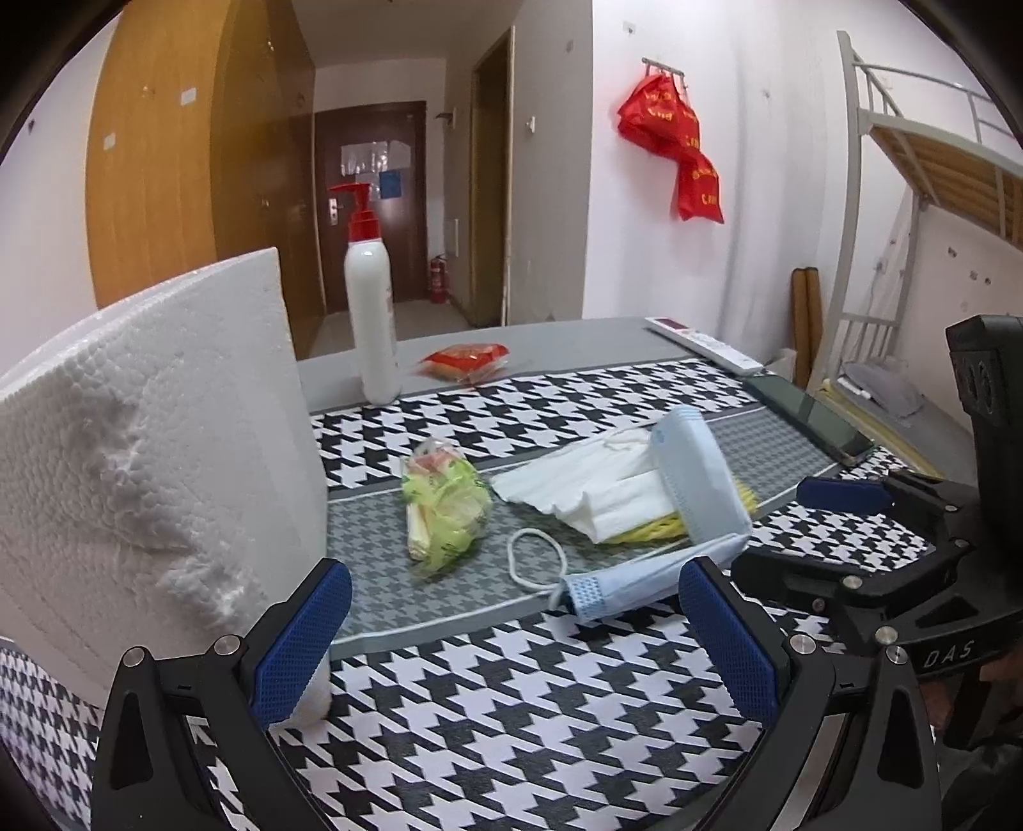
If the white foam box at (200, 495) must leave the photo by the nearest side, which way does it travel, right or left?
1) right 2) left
2
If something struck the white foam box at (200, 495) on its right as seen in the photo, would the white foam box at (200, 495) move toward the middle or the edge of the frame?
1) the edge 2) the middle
1
